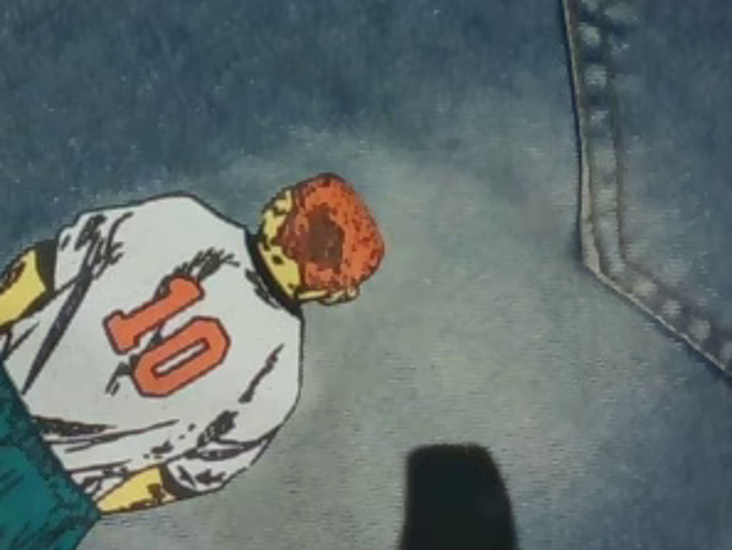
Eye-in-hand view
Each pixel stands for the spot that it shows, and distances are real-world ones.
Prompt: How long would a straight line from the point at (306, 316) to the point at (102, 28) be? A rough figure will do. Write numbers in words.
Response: Seven centimetres.

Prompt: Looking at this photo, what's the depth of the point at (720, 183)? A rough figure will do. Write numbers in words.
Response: Thirty-two centimetres.

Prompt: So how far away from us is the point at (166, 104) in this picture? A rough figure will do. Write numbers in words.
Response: Thirty centimetres.

